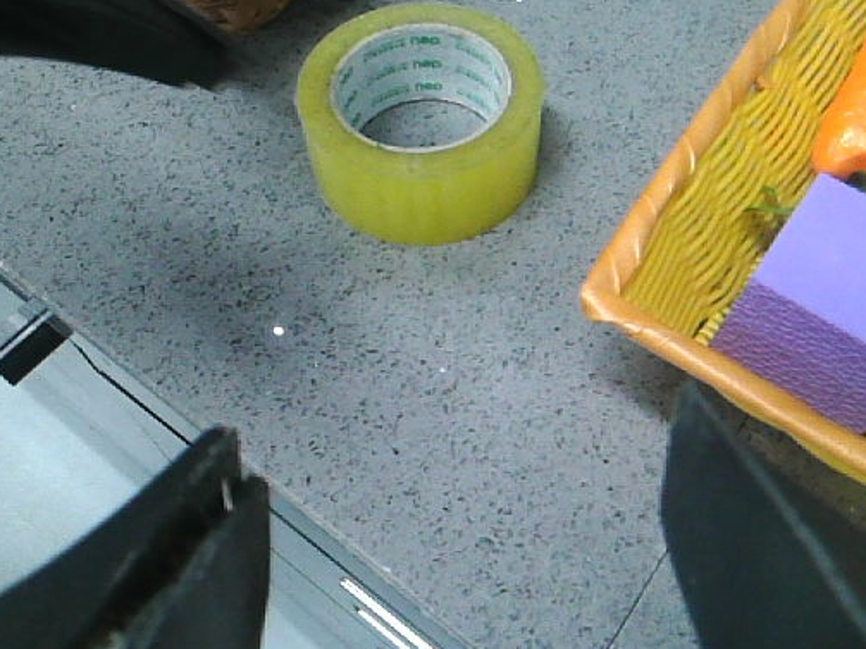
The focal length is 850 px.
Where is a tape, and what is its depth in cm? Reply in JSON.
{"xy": [403, 54], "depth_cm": 41.4}
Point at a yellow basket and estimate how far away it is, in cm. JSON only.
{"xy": [682, 253], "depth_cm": 32.4}
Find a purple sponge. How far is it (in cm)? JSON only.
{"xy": [844, 314], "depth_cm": 27.5}
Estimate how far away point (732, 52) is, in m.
0.45
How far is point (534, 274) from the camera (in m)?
0.38
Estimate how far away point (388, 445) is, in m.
0.33
